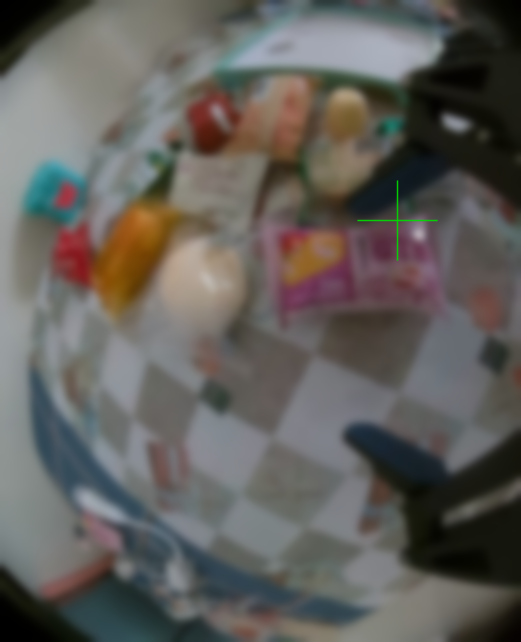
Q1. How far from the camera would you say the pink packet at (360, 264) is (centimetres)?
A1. 11.1 centimetres

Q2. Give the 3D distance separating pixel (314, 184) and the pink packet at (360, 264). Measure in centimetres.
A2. 6.1 centimetres

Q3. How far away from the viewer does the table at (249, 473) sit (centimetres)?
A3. 16.1 centimetres

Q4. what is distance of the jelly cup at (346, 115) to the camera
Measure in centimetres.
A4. 12.6 centimetres

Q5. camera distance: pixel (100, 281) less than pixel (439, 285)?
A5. no

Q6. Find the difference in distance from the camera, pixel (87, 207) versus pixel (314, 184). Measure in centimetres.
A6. 10.9 centimetres

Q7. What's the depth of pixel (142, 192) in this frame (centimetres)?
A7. 17.4 centimetres

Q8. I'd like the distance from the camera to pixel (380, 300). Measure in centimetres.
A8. 11.5 centimetres

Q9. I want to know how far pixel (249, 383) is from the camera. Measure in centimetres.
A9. 16.4 centimetres

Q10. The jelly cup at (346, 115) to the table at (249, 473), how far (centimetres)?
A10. 27.5 centimetres

